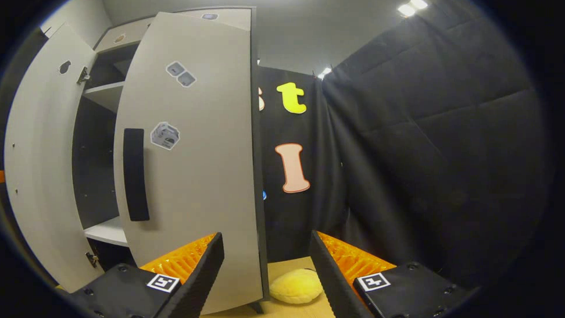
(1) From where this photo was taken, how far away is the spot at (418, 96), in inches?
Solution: It's 24.0 in away.
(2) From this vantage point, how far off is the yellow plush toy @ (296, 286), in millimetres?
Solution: Estimated at 450 mm.
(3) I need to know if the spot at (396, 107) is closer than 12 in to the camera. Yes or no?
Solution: no
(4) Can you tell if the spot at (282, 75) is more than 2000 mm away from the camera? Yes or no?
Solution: no
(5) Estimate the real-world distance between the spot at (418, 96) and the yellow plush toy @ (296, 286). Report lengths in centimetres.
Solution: Best guess: 94.3 cm.
